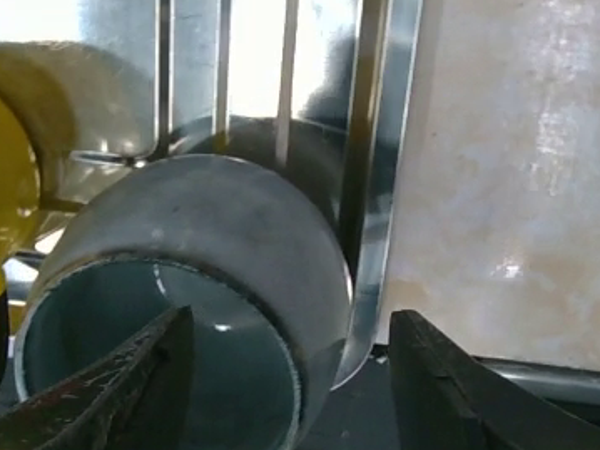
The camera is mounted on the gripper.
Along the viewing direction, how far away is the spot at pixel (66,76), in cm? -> Around 24.0 cm.
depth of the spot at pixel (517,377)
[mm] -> It's 255 mm away.
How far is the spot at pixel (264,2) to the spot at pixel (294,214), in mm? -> 76 mm
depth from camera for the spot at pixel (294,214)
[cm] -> Roughly 19.6 cm.
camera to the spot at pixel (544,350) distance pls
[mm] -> Approximately 249 mm.
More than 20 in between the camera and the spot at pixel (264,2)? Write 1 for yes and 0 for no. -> 0
